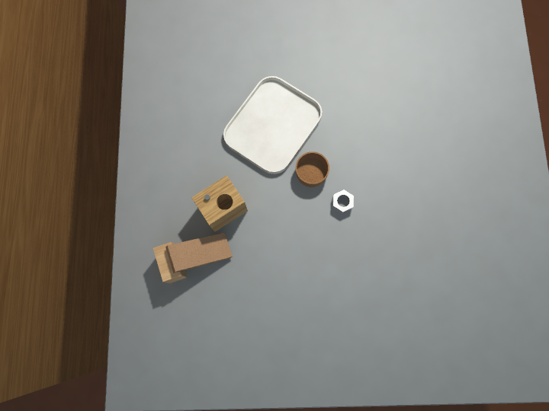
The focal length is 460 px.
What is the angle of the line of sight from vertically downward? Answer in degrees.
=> 13 degrees
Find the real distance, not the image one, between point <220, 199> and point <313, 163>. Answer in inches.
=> 8 inches
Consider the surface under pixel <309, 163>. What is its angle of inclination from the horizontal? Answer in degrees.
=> 1 degree
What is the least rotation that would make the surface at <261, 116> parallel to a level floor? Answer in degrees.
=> 0 degrees
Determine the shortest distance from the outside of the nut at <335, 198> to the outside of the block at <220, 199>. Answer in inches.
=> 7 inches
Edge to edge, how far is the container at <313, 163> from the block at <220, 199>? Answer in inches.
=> 5 inches
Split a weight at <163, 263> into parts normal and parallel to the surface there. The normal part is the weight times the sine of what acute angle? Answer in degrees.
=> 90 degrees
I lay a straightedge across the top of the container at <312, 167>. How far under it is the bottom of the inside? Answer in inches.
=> 1 inch
